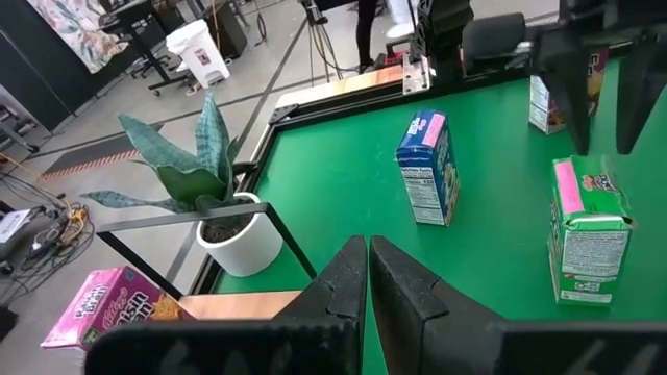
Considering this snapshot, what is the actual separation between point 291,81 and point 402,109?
2702mm

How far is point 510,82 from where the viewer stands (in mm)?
583

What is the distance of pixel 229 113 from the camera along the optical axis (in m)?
3.100

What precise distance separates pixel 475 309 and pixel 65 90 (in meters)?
5.930

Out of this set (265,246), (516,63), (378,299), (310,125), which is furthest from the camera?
(310,125)

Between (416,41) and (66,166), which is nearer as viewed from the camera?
(416,41)

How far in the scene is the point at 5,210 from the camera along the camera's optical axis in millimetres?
2749

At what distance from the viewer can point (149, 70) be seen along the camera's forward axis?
4967mm

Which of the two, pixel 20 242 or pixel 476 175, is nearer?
pixel 476 175

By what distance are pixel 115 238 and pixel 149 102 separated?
4440mm

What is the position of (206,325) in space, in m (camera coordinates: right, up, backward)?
(-0.013, -0.014, -0.035)

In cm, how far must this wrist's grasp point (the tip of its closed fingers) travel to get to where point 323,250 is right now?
35.4

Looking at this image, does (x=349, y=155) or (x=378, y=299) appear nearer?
(x=378, y=299)

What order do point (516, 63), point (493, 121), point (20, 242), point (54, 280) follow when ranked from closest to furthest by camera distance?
point (493, 121), point (516, 63), point (54, 280), point (20, 242)

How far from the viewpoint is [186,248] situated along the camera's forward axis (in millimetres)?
1898

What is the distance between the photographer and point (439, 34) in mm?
543

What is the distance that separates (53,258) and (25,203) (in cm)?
108.6

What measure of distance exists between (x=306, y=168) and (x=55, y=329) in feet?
1.340

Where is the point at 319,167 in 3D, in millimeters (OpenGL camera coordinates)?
(-30, 41, -596)

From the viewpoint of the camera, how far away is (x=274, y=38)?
4286 mm

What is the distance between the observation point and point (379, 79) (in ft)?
2.413

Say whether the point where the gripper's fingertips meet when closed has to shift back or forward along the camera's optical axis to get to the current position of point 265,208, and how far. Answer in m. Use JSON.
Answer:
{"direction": "forward", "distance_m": 0.162}

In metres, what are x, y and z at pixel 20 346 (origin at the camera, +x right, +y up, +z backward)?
(-1.666, -0.821, -1.766)

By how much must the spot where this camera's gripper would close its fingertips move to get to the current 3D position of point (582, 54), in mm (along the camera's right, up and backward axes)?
(155, 110, -115)

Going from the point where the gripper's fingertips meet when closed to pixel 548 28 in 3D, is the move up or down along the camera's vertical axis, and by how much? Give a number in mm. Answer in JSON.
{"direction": "up", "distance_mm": 132}

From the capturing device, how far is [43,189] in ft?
10.551

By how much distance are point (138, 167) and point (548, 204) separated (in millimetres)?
3187
